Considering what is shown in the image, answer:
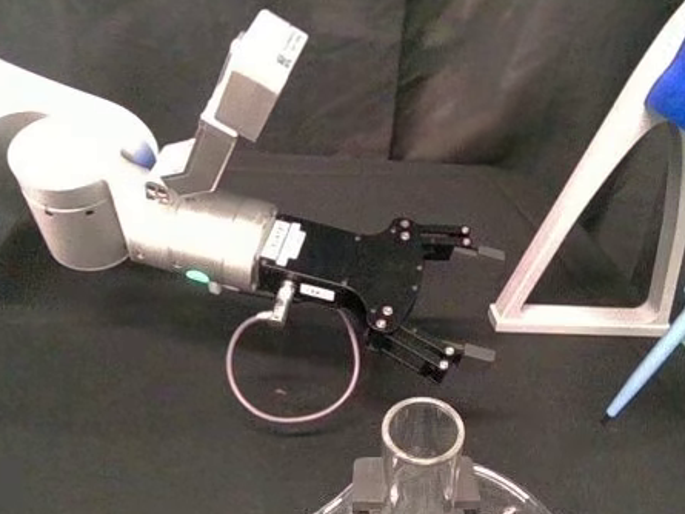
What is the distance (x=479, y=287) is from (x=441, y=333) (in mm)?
87

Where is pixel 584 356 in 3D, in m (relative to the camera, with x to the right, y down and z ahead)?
(0.204, 0.084, 0.499)

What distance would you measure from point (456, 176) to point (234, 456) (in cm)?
50.8

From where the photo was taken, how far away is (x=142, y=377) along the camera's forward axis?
0.428 m

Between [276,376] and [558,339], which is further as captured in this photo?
[558,339]

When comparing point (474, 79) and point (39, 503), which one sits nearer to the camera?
point (39, 503)

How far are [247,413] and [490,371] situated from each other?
192 millimetres

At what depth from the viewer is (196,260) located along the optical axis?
1.189 feet

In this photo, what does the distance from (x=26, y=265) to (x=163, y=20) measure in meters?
0.325

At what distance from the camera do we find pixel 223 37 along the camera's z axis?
0.706 meters

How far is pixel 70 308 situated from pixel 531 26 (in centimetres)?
58.3

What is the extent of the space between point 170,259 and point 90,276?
19.6 centimetres

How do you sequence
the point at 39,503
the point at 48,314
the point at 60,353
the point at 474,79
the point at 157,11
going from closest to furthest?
the point at 39,503 < the point at 60,353 < the point at 48,314 < the point at 157,11 < the point at 474,79

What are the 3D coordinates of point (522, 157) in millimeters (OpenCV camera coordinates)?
(240, -132, 804)

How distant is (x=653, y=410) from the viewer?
0.450m

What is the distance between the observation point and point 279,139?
2.546ft

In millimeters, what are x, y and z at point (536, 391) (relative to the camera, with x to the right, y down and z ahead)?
(150, 104, 459)

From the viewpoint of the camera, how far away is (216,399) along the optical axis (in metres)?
0.417

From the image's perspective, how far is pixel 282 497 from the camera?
35.5 cm

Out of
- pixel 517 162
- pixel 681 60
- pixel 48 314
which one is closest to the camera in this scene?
pixel 681 60

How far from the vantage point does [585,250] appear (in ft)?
2.124

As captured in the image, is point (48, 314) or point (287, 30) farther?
point (48, 314)

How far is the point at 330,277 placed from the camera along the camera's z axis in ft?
1.181
